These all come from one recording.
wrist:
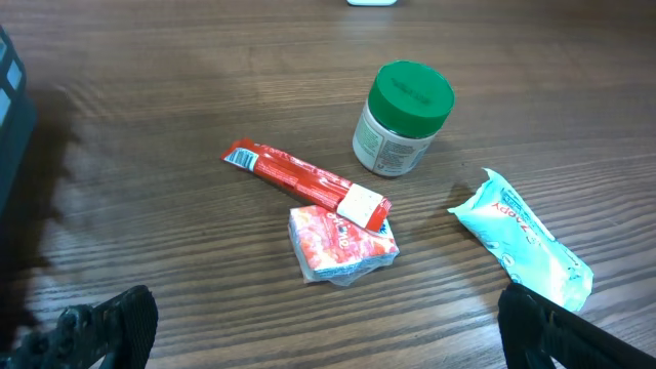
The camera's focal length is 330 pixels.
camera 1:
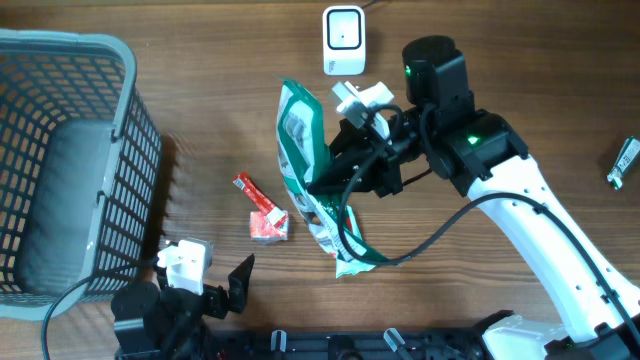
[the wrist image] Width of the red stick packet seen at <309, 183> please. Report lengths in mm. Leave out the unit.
26

